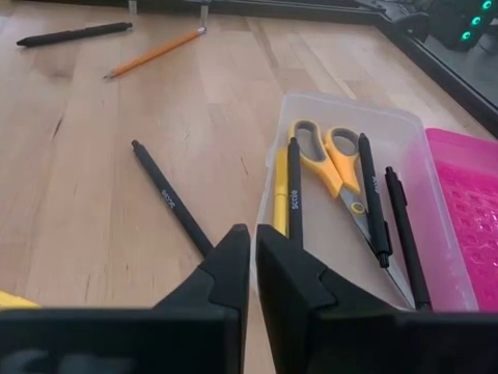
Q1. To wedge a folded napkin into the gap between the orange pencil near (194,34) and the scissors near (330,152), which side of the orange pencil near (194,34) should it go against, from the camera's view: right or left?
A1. right

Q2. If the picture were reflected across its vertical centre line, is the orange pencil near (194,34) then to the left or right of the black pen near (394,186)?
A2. right

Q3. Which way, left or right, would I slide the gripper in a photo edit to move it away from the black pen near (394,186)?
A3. left

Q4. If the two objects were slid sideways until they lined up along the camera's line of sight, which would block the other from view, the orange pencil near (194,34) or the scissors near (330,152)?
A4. the scissors

